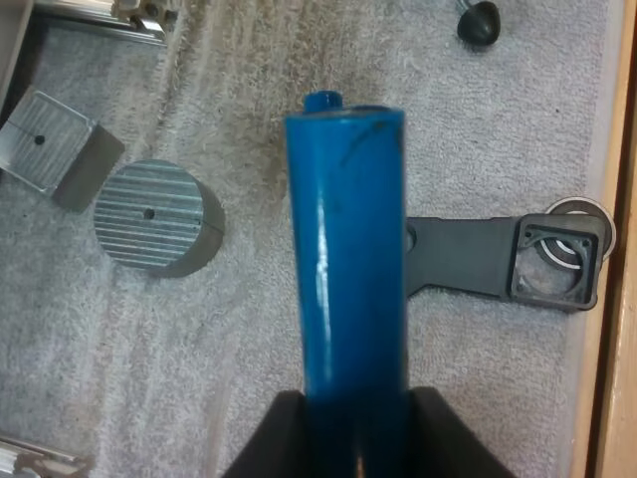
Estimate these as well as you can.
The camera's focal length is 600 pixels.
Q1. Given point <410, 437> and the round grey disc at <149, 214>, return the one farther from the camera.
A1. the round grey disc at <149, 214>

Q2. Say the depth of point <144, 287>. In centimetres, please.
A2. approximately 28.6 cm

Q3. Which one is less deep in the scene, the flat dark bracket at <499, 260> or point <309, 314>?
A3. point <309, 314>

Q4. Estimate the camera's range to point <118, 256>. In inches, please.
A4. approximately 10.3 in

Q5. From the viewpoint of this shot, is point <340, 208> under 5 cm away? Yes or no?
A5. no

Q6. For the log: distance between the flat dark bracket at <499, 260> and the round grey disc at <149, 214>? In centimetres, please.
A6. approximately 15.0 cm

